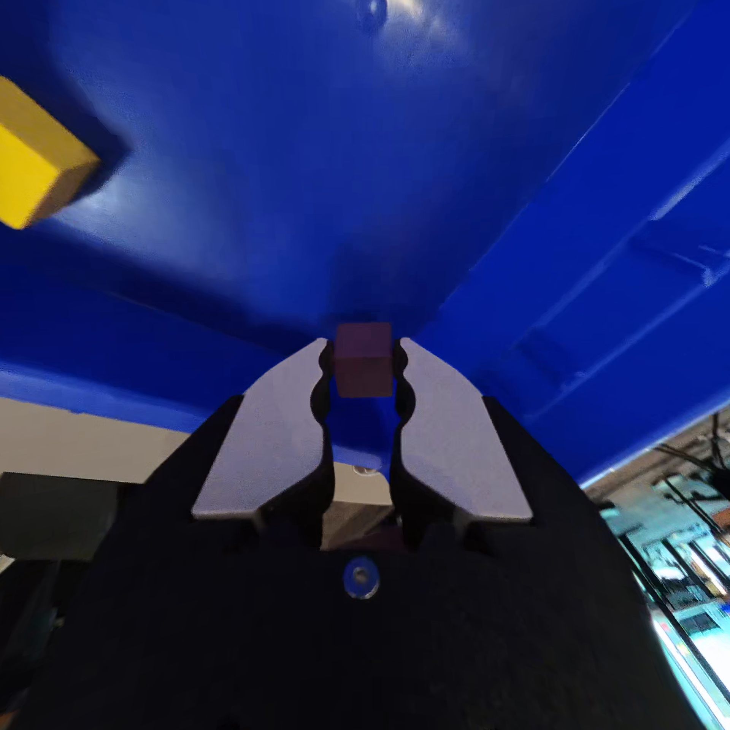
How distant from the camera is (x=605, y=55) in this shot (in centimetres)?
10.9

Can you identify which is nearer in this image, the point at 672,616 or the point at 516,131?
the point at 516,131

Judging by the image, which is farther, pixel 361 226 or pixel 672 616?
pixel 672 616

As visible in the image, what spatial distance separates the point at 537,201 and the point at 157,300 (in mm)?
173

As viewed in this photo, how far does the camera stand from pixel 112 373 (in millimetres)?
109

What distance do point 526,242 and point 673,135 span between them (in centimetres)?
5.0

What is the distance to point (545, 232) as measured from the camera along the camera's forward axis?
0.128m

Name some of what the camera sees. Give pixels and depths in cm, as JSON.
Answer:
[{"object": "small purple cube", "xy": [363, 357], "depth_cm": 12.4}, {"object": "blue bin", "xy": [592, 245], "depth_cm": 11.2}, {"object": "yellow cube", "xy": [35, 158], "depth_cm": 8.1}]

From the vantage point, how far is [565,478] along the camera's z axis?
70mm

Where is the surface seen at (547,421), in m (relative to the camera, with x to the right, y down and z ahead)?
(0.065, 0.020, 0.110)

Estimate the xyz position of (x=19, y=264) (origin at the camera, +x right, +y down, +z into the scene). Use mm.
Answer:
(-132, -38, 117)

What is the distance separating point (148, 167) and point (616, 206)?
6.49 inches

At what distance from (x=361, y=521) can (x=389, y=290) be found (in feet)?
5.110

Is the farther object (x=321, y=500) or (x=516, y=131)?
(x=516, y=131)

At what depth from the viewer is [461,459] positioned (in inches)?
2.90

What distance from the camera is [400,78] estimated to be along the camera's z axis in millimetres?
104

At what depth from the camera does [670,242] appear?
9.4 centimetres

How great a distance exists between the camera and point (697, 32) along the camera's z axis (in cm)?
10.2
